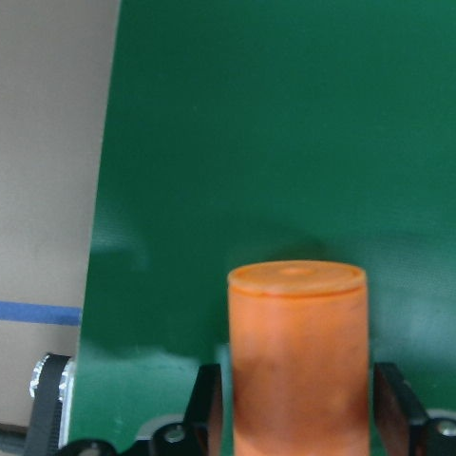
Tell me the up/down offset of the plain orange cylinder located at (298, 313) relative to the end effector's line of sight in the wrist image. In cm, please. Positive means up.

+3.5

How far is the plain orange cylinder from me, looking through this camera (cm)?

13.2

